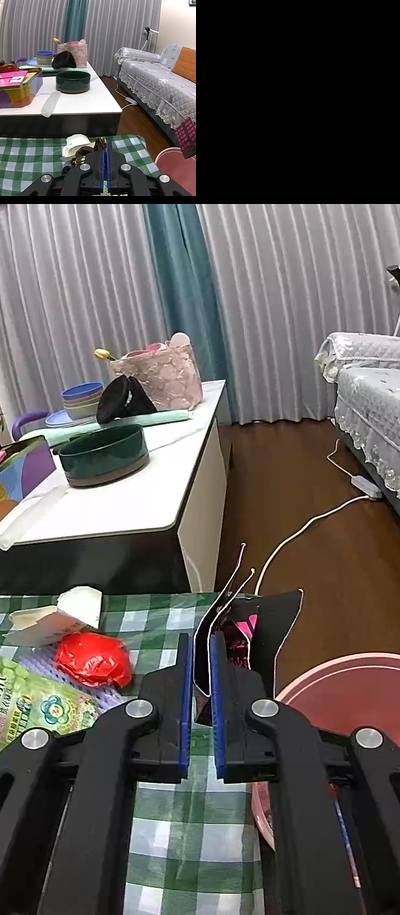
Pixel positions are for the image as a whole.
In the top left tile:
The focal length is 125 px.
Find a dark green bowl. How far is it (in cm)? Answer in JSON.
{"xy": [73, 81], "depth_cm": 43.6}
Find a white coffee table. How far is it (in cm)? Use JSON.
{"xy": [73, 105], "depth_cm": 38.5}
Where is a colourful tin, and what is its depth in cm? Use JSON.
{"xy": [8, 89], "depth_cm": 28.9}
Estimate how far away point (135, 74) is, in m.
1.304
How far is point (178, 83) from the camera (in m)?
0.883
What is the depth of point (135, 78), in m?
1.302
